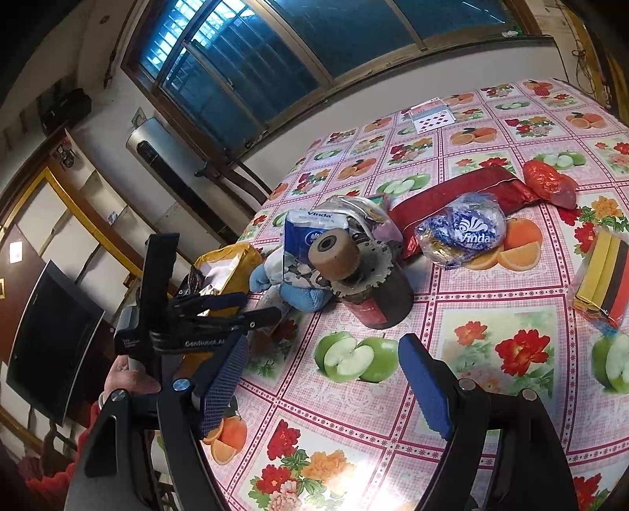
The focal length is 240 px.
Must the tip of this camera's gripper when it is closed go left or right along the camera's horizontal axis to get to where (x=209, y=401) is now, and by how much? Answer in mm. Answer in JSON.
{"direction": "left", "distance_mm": 40}

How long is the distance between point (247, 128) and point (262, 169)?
366mm

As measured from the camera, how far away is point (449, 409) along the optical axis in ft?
0.20

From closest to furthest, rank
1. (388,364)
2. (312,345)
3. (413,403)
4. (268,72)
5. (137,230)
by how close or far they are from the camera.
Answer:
1. (413,403)
2. (388,364)
3. (312,345)
4. (268,72)
5. (137,230)

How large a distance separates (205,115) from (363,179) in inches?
78.65

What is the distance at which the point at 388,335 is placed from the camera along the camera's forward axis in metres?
0.19

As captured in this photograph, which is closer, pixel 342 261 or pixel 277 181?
pixel 342 261

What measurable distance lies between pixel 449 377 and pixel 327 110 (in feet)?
4.96

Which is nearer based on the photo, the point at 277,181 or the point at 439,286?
the point at 439,286

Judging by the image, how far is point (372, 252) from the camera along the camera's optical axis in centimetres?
18.7

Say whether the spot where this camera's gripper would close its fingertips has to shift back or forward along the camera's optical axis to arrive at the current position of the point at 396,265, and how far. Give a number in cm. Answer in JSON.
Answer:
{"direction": "forward", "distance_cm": 4.4}

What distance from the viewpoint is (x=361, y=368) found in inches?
7.22

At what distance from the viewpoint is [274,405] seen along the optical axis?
7.94 inches

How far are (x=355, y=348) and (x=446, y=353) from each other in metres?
0.08

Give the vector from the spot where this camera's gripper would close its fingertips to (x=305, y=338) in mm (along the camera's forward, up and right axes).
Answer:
(112, -33, -16)

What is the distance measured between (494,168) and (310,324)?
10.50 inches

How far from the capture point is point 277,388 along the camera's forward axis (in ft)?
0.71

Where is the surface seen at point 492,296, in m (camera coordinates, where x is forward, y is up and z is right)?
(0.151, -0.020, 0.132)

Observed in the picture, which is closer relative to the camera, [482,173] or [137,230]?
[482,173]

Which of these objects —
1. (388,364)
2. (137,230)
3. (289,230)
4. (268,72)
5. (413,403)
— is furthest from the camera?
(137,230)

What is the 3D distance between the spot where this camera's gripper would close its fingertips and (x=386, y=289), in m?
0.07

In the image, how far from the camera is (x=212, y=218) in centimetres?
184.6

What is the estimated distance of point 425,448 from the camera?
112 millimetres

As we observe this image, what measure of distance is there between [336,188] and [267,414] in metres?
0.39

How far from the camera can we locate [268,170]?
5.753 feet

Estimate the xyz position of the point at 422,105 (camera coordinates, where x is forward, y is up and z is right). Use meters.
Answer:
(0.438, 0.395, 0.243)

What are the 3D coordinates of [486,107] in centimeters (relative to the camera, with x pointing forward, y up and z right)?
(32.2, 33.6, 34.2)
